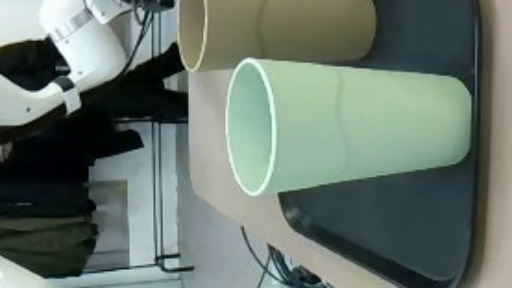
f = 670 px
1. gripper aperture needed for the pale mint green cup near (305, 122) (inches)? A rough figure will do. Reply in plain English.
Measured across, the pale mint green cup near (305, 122) comes to 3 in.
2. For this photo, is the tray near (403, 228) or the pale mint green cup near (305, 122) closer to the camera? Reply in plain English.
Of the tray near (403, 228) and the pale mint green cup near (305, 122), the one in front from the camera's view is the pale mint green cup.
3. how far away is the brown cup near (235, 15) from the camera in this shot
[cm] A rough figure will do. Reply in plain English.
Along the camera's viewing axis, the brown cup near (235, 15) is 51 cm out.
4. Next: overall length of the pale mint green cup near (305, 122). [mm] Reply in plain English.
The estimate for the length of the pale mint green cup near (305, 122) is 169 mm.
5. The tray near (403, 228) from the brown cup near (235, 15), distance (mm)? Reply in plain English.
A straight line from the tray near (403, 228) to the brown cup near (235, 15) would be 221 mm long.
